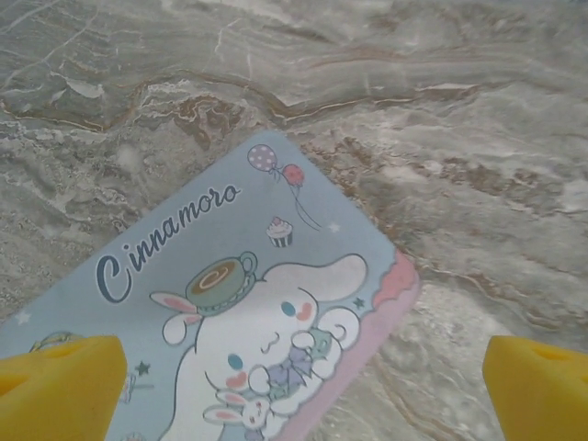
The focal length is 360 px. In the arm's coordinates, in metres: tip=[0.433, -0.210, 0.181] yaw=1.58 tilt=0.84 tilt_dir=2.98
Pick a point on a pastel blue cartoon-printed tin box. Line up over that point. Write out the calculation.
Pastel blue cartoon-printed tin box: at (230, 340)
Going straight down, the gripper lands at: (270, 360)
Offset right in the image ~ -0.019 m
Offset up in the image ~ 0.009 m
Image right, in the arm's axes = (cos(yaw), sin(yaw)) = (cos(1.58), sin(1.58)) = (-0.009, 1.000)
Image up, in the arm's axes = (-sin(yaw), cos(yaw)) = (-1.000, -0.009)
Move = offset right * image right + offset up * image up = -0.019 * (-0.009, 1.000) + 0.009 * (-1.000, -0.009) = (-0.009, -0.019) m
Goal = tip + move = (0.433, -0.210) + (-0.009, -0.019) = (0.424, -0.229) m
Length of the move = sqrt((-0.009)**2 + (-0.019)**2) = 0.021 m
Lined up before the move (within 0.02 m)? 0.021 >= 0.02, so no
